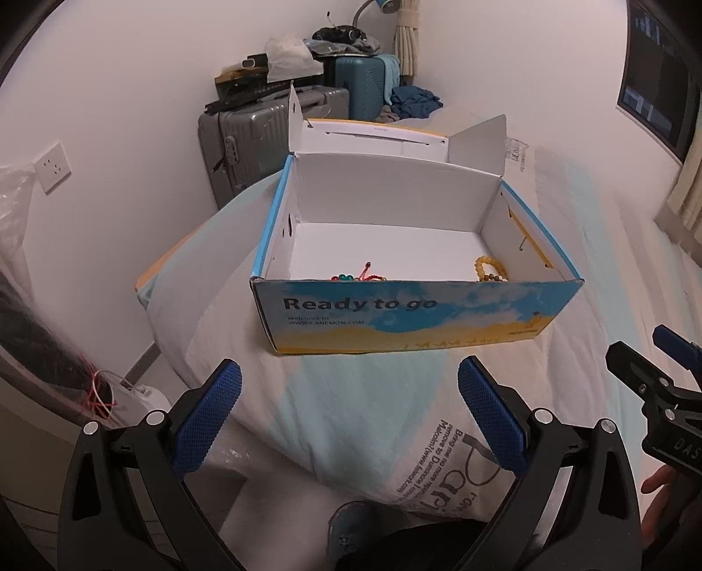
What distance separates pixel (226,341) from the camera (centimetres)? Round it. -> 30 cm.
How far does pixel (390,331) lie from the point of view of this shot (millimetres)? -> 256 mm.
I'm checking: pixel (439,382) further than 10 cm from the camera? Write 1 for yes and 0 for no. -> 1
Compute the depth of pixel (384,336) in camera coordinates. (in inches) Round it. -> 10 in.
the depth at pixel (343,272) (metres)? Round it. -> 0.36 m.
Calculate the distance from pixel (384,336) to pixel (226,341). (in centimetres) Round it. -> 19 cm.
